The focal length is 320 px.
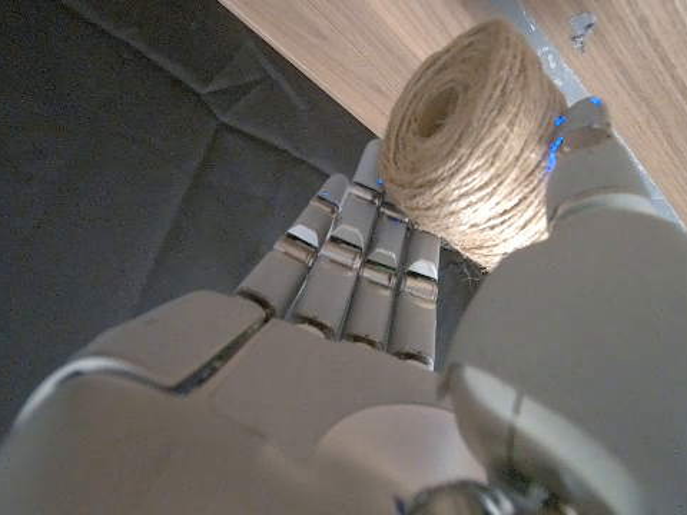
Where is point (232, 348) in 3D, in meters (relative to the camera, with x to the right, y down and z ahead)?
(-0.023, 0.018, 0.071)

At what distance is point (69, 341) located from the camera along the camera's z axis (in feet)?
1.274

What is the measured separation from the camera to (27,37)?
0.368 meters

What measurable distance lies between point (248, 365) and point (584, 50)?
26.9 centimetres

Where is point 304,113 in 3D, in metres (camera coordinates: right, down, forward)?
(-0.048, -0.174, 0.434)

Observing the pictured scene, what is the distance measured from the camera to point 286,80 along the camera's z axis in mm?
426

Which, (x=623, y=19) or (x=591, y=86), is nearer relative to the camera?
(x=623, y=19)

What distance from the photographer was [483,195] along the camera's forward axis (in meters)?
0.102

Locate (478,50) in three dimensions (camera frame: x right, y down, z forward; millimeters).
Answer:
(45, -63, 102)

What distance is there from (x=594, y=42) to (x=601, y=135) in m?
0.170

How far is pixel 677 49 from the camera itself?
16.7cm

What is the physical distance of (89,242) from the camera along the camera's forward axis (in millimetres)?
389

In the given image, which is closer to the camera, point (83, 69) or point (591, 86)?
point (591, 86)

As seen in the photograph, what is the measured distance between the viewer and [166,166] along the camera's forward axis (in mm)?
403

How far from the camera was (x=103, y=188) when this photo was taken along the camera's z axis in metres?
0.389

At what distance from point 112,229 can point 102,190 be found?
0.040 meters

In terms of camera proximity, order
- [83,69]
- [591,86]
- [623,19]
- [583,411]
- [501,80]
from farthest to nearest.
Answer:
1. [83,69]
2. [591,86]
3. [623,19]
4. [501,80]
5. [583,411]

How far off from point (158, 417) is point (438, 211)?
0.306 feet

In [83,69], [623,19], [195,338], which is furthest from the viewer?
[83,69]

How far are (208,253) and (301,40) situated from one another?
25.3 centimetres

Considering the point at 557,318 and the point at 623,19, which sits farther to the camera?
the point at 623,19

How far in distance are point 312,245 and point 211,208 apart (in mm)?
329

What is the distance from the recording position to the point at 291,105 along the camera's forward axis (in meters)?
0.430
